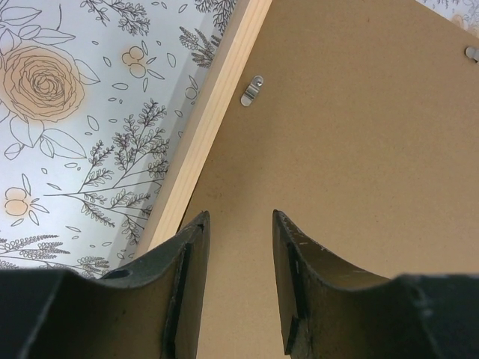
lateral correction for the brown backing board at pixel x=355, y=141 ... right
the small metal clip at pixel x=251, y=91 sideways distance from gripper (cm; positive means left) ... -0.8
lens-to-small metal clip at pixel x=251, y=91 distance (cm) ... 20.7
